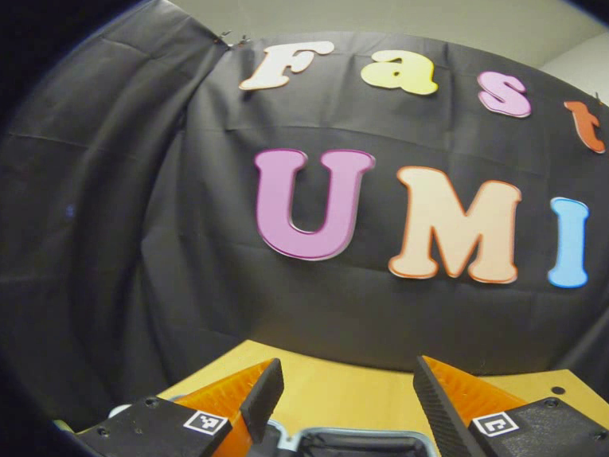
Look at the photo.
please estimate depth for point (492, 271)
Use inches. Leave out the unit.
19.1
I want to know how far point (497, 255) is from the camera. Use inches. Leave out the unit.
19.0
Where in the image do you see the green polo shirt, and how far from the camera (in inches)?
No green polo shirt in view.
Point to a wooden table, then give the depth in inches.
(345, 392), 17.9 inches
